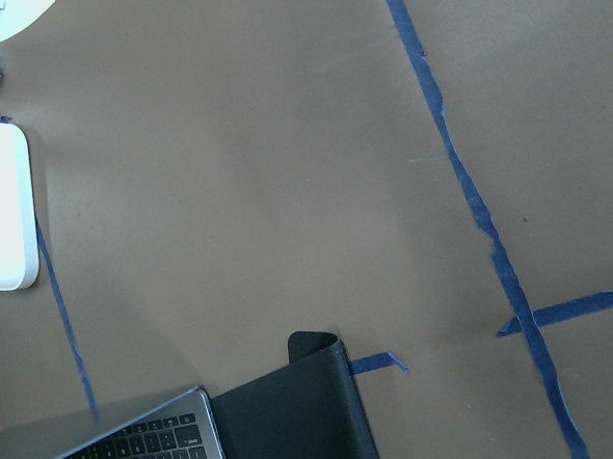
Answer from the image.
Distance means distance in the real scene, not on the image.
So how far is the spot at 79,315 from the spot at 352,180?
Roughly 307 millimetres.

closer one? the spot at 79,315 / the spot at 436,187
The spot at 436,187.

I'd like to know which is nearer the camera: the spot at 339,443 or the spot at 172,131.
The spot at 339,443.

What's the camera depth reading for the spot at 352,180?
Roughly 333 millimetres.

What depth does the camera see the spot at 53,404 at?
Roughly 488 millimetres.

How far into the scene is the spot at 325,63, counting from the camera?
Roughly 337 millimetres.

